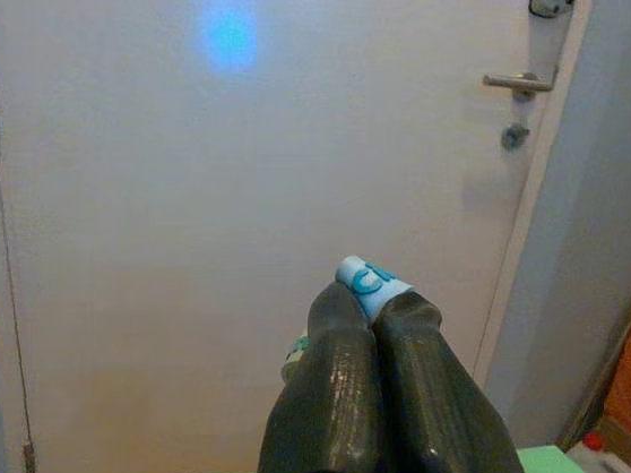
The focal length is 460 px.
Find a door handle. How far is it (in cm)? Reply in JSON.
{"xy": [526, 84], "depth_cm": 79.7}
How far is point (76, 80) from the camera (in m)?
0.644
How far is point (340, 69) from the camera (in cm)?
73.3
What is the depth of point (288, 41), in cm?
69.7
